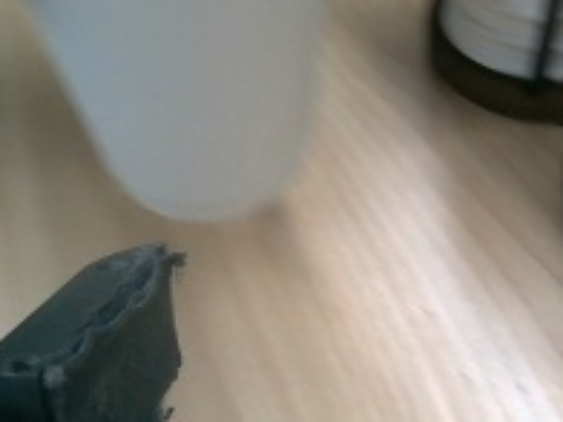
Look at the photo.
Prompt: From where the camera sits, does the point at (349,328) lie nearer than the point at (162,144)?
Response: no

Prompt: In terms of depth, which comes first from the camera: the point at (248,165) or the point at (33,76)?
Response: the point at (248,165)

Prompt: Depth of the point at (236,84) from the viewer (mm)?
Response: 158 mm

Prompt: Next: the point at (213,81) or the point at (417,4), which is closer to the camera?
Response: the point at (213,81)

Prompt: How far does the point at (33,76) sit from the point at (213,81) (mm)?
Response: 193 mm

